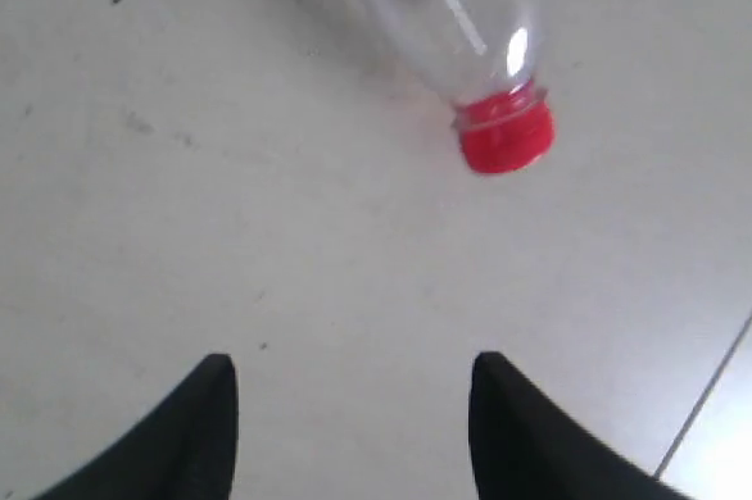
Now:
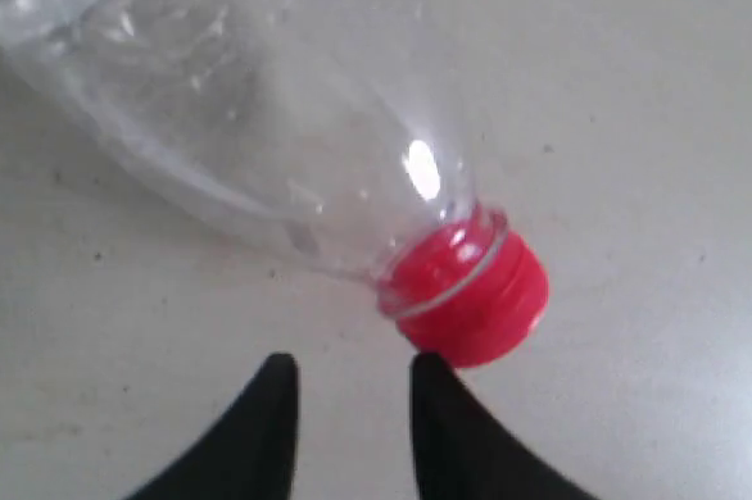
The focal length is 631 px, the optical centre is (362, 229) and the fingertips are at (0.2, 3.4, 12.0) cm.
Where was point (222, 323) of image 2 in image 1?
[356, 117]
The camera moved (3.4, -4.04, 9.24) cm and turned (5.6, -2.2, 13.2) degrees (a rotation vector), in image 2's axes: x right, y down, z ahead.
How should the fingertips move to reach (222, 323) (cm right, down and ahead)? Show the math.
Same point in image 1: (356, 117)
Lens distortion: small
Corrected for the turn = (356, 117) rotated by (-5.6, 2.2, -13.2) degrees = (362, 181)
Parallax in y = 181 - 323 = -142 px
Pixels from centre = 181 - 229 = -48 px
Depth = (focal length * move down - pixels from centre * move ahead) / parallax = (631 * (-4.04) - (-48) * 9.24) / (-142) = (-2549.24 - (-443.52)) / (-142) = -2105.72 / (-142) = 14.8 cm
Right of the camera = (x - centre x) * depth / focal length = (222 - 362) * 14.8 / 631 = -3.3 cm
Down from the camera = (y - centre y) * depth / focal length = (323 - 229) * 14.8 / 631 = 2.2 cm
From the fingertips = (right, down, depth) - fingertips = (-3.3, 2.2, 14.8) - (0.2, 3.4, 12.0) = (-3.5, -1.2, 2.8) cm
Between the fingers? no
